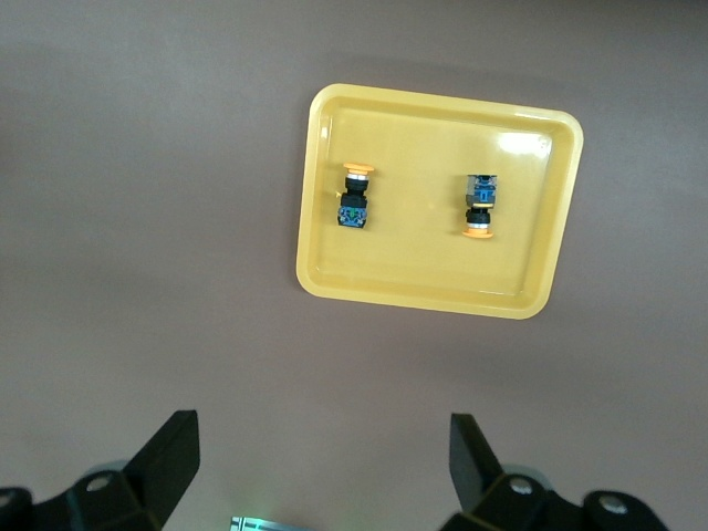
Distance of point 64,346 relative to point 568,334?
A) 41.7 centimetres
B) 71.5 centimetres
B

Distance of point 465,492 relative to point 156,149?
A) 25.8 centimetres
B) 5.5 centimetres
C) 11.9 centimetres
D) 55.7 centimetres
D

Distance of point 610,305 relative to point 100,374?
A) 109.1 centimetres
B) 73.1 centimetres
B

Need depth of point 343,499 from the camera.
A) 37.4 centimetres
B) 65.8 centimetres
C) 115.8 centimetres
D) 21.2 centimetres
B

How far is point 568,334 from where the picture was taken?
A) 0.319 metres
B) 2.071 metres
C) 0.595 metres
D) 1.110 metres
C

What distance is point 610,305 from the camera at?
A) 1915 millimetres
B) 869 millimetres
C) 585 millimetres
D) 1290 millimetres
C

